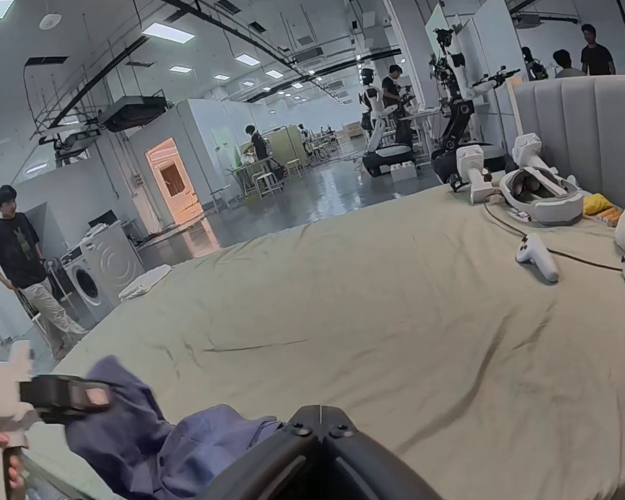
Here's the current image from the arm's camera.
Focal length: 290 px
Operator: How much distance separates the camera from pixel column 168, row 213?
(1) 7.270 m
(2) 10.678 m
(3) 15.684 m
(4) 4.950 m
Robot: 1
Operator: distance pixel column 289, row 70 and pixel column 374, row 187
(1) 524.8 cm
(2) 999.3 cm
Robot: 1
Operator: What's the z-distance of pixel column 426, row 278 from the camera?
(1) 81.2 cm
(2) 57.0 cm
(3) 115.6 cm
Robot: 2
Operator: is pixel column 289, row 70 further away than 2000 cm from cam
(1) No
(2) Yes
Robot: 1
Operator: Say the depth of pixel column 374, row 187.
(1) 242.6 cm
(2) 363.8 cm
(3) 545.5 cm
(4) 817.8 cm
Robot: 2
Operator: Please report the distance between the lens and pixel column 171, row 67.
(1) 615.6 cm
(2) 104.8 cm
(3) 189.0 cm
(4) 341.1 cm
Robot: 1
